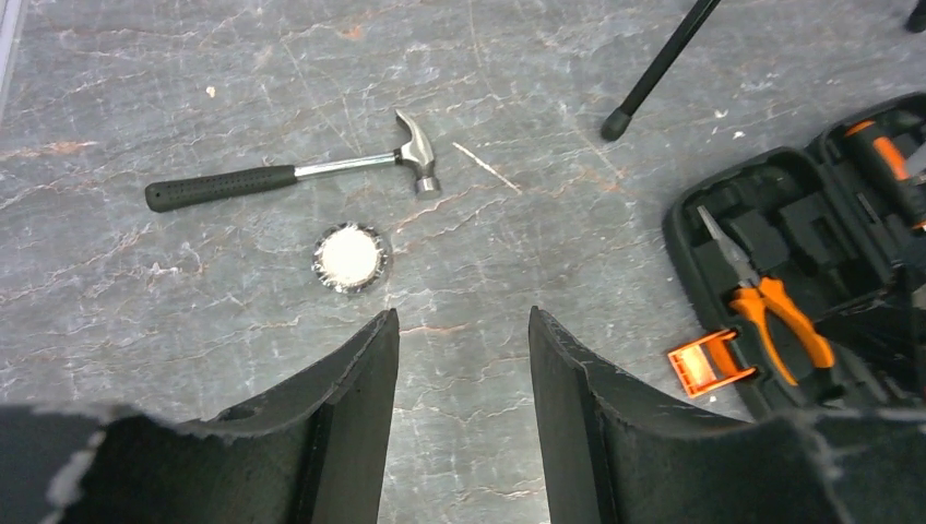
In a selfie-style mirrored version of this photo, is the orange latch on the right side?
[1] no [2] yes
Answer:
1
Suppose a grasp at the current spot misses the orange latch. Seen from the camera, which side of the empty grasp is the orange latch on, right or left?
[1] right [2] left
Answer:
1
